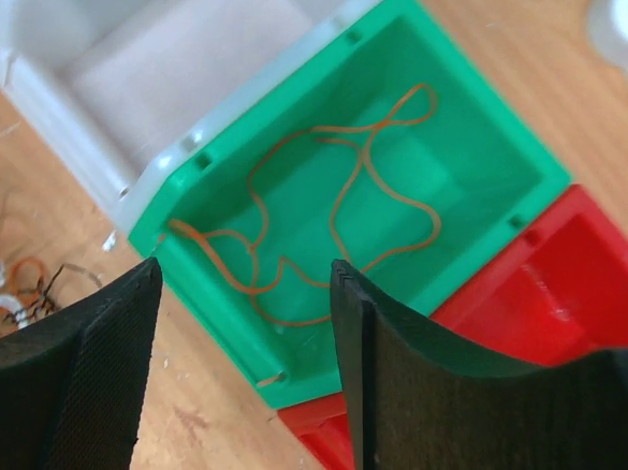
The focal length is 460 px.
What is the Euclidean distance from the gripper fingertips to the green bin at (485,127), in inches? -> about 6 in
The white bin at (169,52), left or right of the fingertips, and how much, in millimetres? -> 54 mm to the left
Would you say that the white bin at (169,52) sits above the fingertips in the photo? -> yes
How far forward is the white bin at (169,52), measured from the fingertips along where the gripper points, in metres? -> about 0.18 m
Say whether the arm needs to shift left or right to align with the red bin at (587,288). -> right
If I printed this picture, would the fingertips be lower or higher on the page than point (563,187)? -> lower
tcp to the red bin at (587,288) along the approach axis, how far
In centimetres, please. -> about 4 cm
